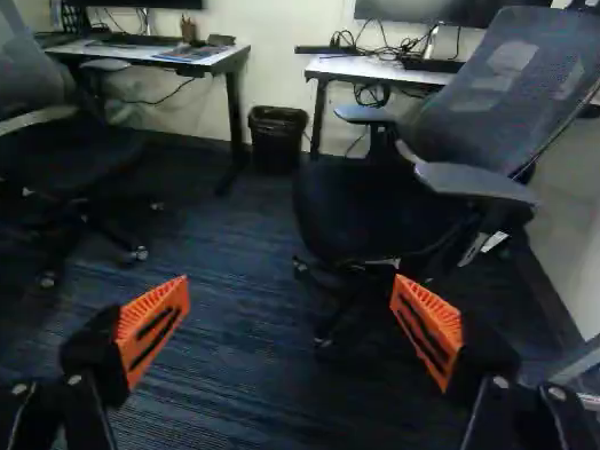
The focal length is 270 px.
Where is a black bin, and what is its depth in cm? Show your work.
Position in the image: (276, 137)
Opposite edges: (277, 107), (277, 173)
Span in pixels = 173 - 107 = 66 px
True span: about 43.4 cm
Distance = focal length * true span / span in pixels = 270 * 43.4 / 66 = 177.5 cm
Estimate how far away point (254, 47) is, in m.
1.660
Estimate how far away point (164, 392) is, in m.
0.891
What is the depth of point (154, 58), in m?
1.289
